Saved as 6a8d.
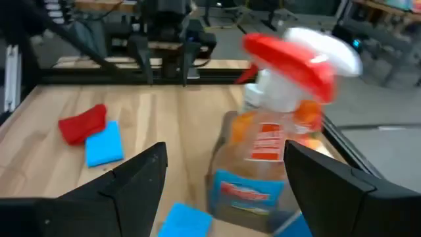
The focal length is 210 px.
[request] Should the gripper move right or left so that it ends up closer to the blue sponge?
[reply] Left.
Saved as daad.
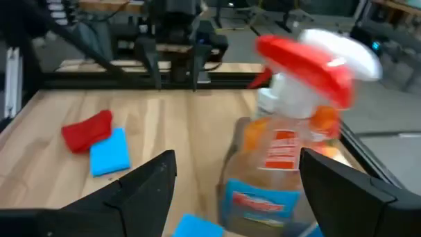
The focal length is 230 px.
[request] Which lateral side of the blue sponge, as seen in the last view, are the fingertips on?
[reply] Right.
